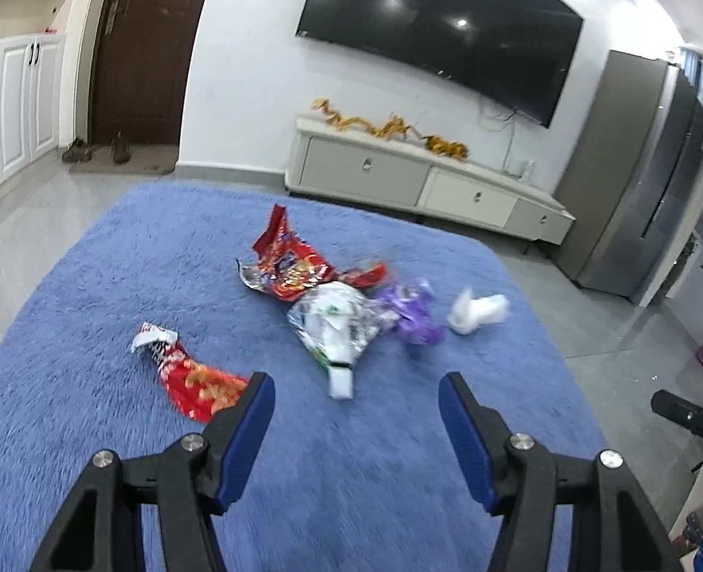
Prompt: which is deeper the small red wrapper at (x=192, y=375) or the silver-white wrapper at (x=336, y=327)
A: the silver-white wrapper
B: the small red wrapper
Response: A: the silver-white wrapper

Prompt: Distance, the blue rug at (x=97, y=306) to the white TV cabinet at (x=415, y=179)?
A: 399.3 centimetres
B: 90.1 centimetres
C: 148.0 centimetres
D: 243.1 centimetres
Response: C: 148.0 centimetres

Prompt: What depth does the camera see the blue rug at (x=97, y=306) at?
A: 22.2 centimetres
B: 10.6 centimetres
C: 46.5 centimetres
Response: A: 22.2 centimetres

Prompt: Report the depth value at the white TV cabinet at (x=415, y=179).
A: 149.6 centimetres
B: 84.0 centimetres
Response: A: 149.6 centimetres

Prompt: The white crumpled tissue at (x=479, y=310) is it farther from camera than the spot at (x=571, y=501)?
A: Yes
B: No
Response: A: Yes

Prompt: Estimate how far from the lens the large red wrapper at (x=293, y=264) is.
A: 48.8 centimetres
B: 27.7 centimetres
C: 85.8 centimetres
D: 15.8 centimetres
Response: B: 27.7 centimetres

